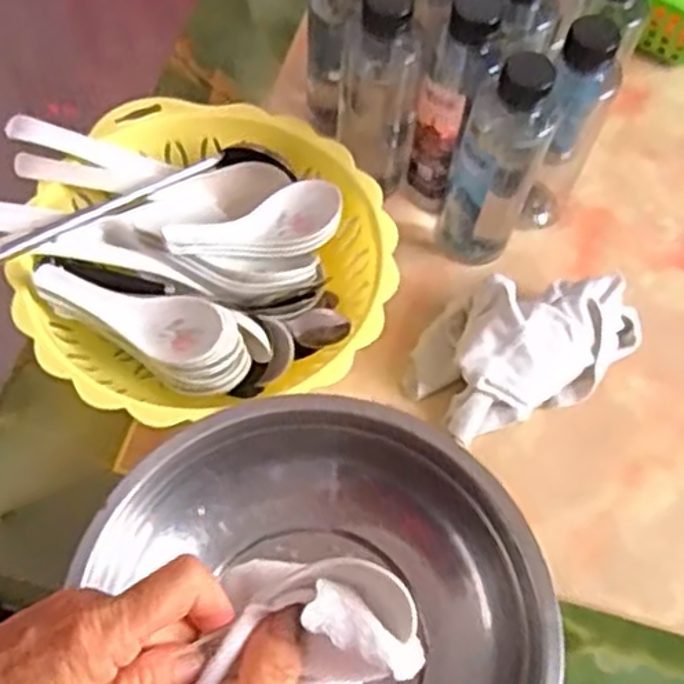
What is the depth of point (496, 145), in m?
0.567
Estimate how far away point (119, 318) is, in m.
0.549
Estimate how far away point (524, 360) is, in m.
0.571
